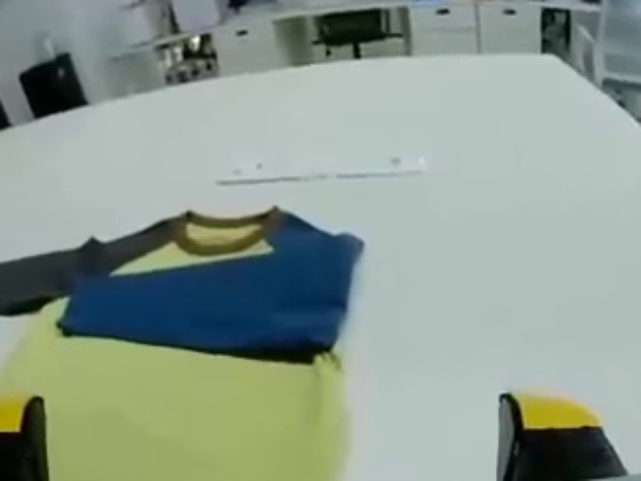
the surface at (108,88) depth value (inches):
103
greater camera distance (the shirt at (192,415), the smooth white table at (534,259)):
smooth white table
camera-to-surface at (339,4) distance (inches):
83
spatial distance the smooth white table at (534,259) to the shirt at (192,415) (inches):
14
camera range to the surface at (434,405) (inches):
11
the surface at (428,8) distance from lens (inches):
79
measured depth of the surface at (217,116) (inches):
33
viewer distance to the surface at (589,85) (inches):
29
